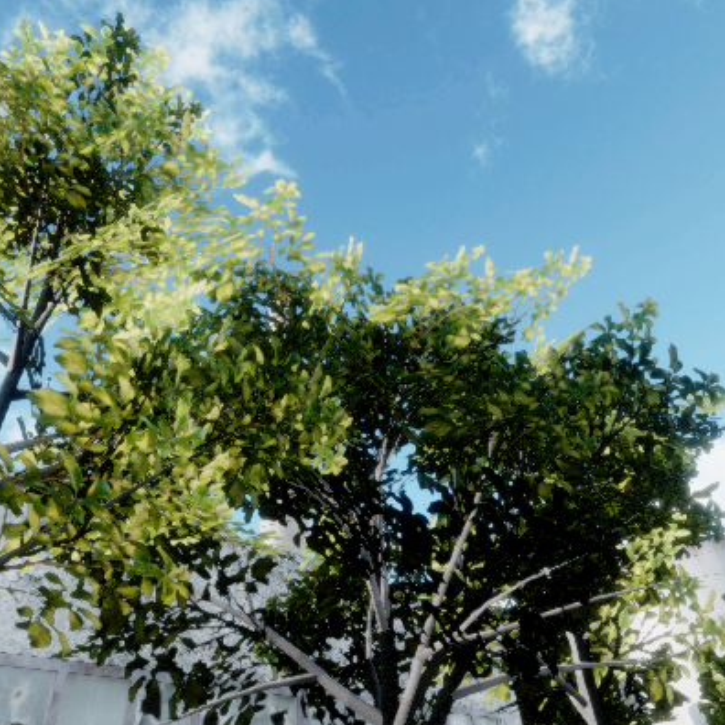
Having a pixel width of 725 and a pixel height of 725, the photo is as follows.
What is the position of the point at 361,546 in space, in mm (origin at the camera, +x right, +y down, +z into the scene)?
(6, 1833, 6268)

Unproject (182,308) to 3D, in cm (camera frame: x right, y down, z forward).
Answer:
(-207, -66, 679)

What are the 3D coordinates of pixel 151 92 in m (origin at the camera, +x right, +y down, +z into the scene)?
(-2.43, -3.13, 6.48)

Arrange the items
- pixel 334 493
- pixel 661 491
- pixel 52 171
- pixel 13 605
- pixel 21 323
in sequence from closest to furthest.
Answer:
pixel 52 171, pixel 21 323, pixel 334 493, pixel 13 605, pixel 661 491

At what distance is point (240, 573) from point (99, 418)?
11.5 ft

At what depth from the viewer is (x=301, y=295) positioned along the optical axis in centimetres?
748

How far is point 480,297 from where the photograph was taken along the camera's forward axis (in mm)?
5725

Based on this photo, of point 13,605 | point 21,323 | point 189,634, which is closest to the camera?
point 21,323

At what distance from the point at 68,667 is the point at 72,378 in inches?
303

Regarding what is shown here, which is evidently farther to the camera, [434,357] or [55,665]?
[55,665]

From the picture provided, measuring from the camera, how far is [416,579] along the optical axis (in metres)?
9.57

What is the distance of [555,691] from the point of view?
11.6 m

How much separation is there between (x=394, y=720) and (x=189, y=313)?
15.1 feet

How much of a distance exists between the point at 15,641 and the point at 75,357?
7.39 m

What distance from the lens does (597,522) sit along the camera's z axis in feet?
30.1

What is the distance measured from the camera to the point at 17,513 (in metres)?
3.55

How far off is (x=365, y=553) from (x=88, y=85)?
6188 mm

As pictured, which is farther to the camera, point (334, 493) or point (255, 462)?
point (334, 493)

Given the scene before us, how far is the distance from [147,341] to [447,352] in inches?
141

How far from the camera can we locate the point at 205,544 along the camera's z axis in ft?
27.6

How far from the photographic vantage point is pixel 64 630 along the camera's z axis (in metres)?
10.4

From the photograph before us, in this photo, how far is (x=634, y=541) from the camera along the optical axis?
37.1ft
